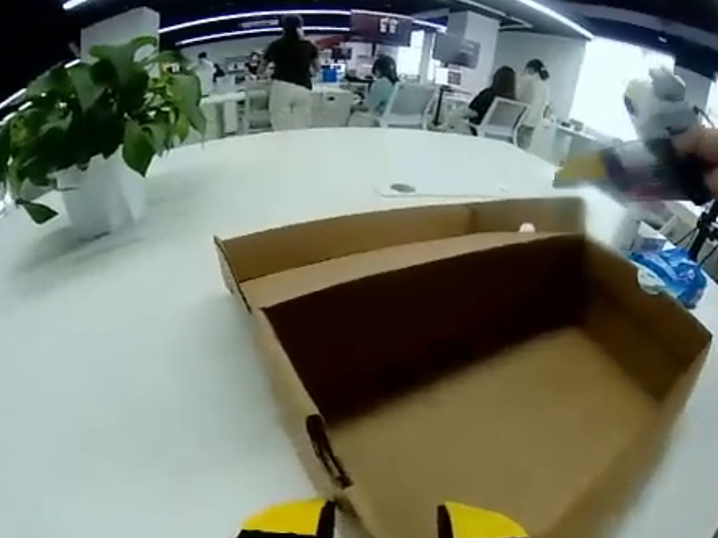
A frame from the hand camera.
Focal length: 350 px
<question>Distance between the surface at <676, 390> and the surface at <146, 499> please
Options: 37.7 in | 15.2 in | 59.4 in | 23.9 in</question>
<answer>15.2 in</answer>
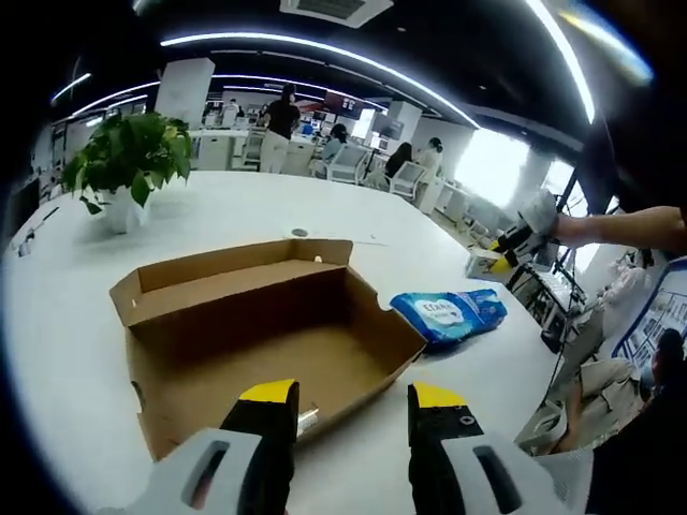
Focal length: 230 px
<question>Distance between the surface at <338, 408> and the surface at <208, 223> please
Options: 19.2 in | 12.7 in</question>
<answer>19.2 in</answer>
